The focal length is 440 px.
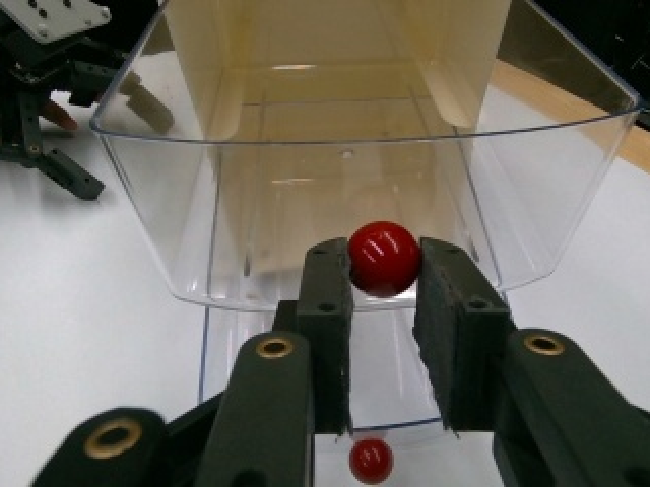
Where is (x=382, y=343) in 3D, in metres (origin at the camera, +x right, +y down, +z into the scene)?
(0.032, 0.055, 0.240)

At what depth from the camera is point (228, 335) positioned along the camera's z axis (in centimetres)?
24.8

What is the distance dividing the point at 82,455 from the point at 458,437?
18.8cm

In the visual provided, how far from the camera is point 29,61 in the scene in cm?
30.2

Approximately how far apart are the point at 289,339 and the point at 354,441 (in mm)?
156

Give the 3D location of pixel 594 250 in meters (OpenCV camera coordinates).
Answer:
(0.179, 0.005, 0.284)

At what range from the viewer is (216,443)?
0.05 meters

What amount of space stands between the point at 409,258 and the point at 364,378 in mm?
141

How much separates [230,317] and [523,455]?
208 mm

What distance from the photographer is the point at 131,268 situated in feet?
0.94

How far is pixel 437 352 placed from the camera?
8.5 cm

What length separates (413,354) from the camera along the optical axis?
23.6 centimetres

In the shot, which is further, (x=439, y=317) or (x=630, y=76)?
(x=630, y=76)

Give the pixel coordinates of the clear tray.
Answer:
(567,183)

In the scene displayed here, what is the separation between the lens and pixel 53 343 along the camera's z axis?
0.25 m

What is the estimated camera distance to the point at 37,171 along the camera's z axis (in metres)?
0.37

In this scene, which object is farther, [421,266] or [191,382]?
[191,382]

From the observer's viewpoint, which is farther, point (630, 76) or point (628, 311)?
point (630, 76)
